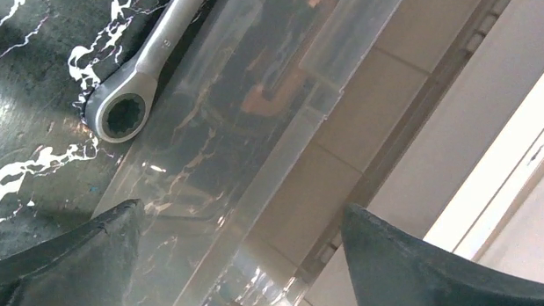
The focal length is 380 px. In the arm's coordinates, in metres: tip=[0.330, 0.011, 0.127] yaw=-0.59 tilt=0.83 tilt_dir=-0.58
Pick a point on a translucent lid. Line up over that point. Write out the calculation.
Translucent lid: pixel (232, 133)
Going straight down, the gripper lands at: (87, 88)
Offset right in the picture: about 0.041 m
Offset up in the picture: about -0.018 m
Picture right, in the arm's axes = (cos(yaw), sin(yaw)) = (cos(-0.59), sin(-0.59)) = (0.831, -0.556)
Picture up, in the arm's axes = (-sin(yaw), cos(yaw)) = (0.556, 0.831)
Move = offset right * picture right + offset up * picture up = 0.041 * (0.831, -0.556) + (-0.018) * (0.556, 0.831) = (0.024, -0.038) m
Goal = tip + move = (0.330, 0.011) + (0.024, -0.038) = (0.354, -0.027) m
Length of the move = sqrt(0.024^2 + (-0.038)^2) = 0.045 m
Already lined up (within 0.02 m)? 0.045 >= 0.02, so no
